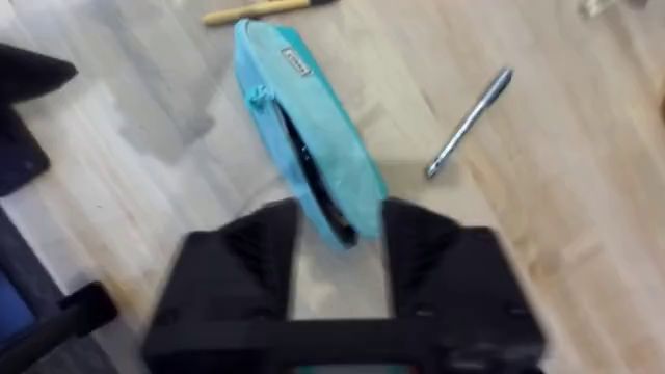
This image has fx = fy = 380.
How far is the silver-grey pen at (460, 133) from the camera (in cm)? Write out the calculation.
Physical size ~ 14.6 cm
Edge pixels: (427, 176), (511, 68)
Size in pixels = sqrt((511 - 427)**2 + (176 - 68)**2) = 137 px
Distance from the camera = focal length * physical size / size in pixels = 380 * 14.6 / 137 = 40.5 cm
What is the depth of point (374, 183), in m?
0.354
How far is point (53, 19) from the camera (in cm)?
39.7
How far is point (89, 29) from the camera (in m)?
0.399
